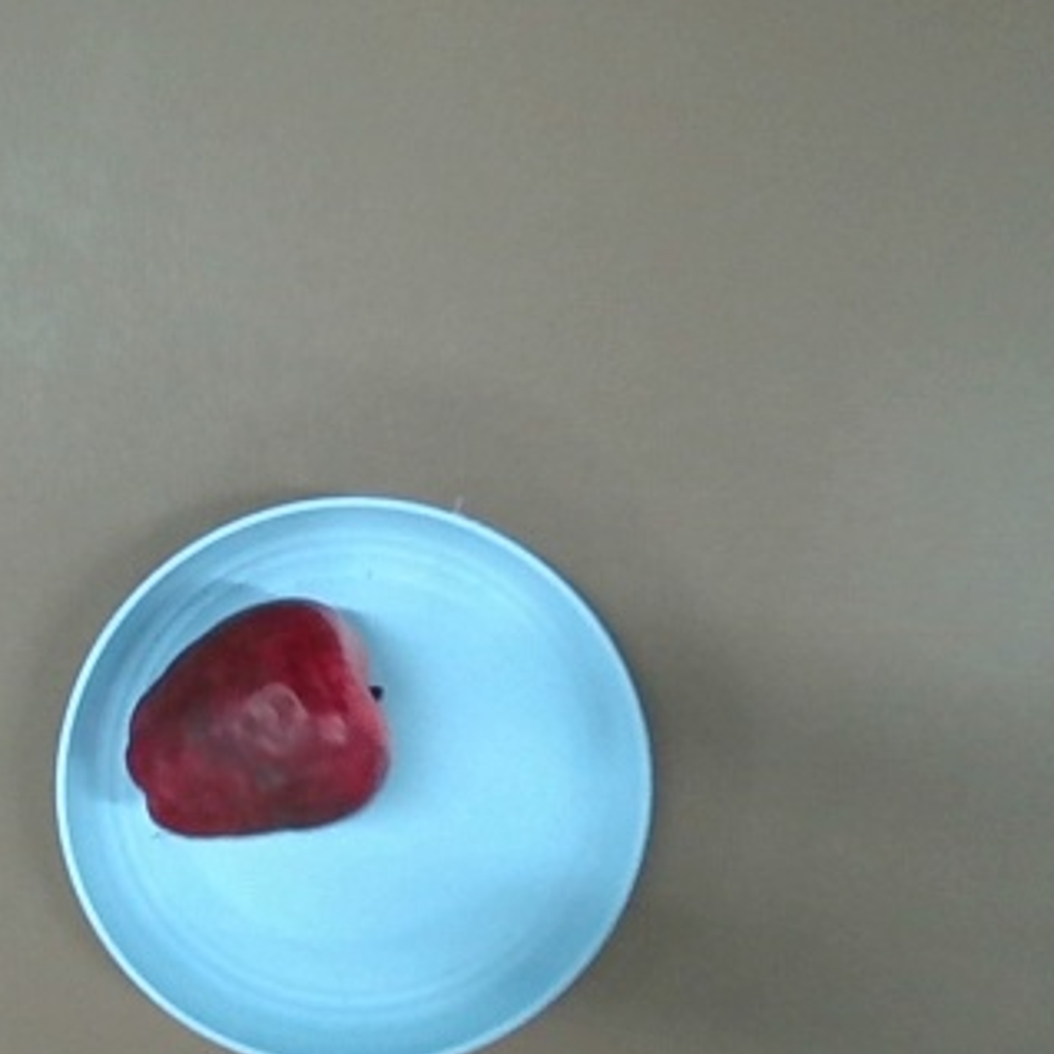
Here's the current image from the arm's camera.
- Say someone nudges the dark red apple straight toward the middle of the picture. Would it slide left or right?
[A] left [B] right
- [B] right
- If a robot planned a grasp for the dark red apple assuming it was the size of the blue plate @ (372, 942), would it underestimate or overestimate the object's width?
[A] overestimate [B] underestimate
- [A] overestimate
